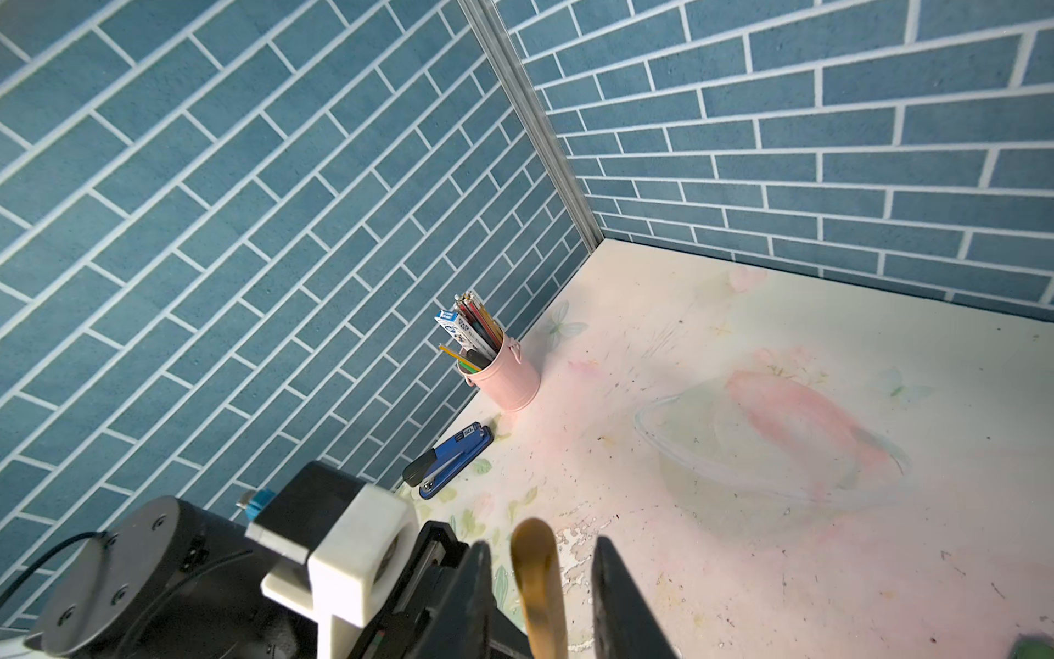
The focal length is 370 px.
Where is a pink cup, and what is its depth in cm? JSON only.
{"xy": [510, 380], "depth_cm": 59.6}
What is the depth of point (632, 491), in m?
0.465
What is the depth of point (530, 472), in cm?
55.9
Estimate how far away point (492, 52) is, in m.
0.592
